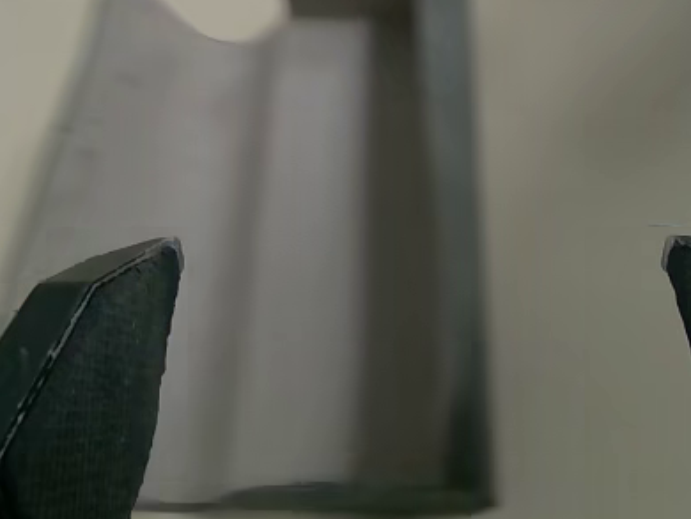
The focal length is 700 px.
distance the surface at (319,110) to the surface at (45,387): 16.1 centimeters
distance the surface at (243,50) to the surface at (256,66): 0.9 centimeters
distance the surface at (357,29) to the surface at (46,340): 17.9 centimeters
